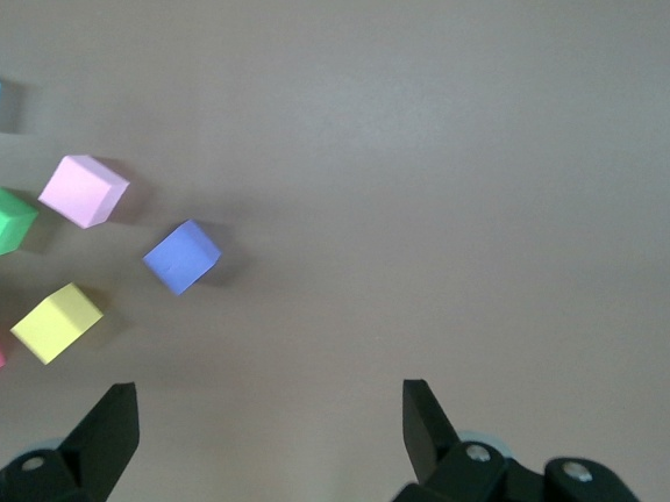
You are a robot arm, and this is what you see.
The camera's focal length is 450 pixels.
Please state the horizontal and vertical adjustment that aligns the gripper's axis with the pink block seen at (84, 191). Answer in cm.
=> left 23.1, up 5.8
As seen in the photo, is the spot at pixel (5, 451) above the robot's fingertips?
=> no
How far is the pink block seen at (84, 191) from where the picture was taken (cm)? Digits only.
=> 50.9
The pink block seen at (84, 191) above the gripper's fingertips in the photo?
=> yes
